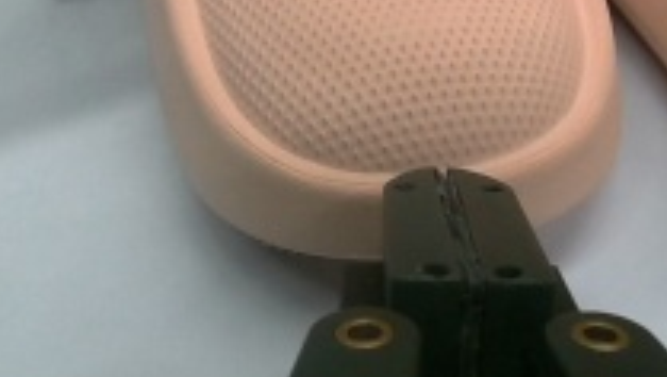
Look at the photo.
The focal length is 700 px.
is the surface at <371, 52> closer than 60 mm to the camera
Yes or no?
no
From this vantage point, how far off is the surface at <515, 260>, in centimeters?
8.3 cm
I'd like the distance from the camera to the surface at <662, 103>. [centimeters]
15.0 cm
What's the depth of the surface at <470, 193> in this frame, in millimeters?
101 mm
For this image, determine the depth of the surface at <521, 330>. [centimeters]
7.9 cm
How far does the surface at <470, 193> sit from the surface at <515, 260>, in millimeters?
19 mm
